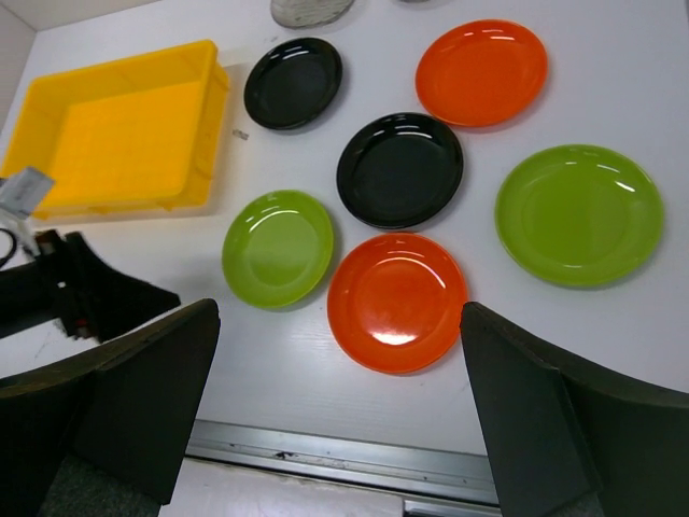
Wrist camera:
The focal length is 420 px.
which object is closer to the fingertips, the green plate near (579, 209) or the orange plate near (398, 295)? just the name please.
orange plate

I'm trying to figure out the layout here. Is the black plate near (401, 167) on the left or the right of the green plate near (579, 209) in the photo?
left

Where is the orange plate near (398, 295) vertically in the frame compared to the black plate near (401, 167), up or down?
down

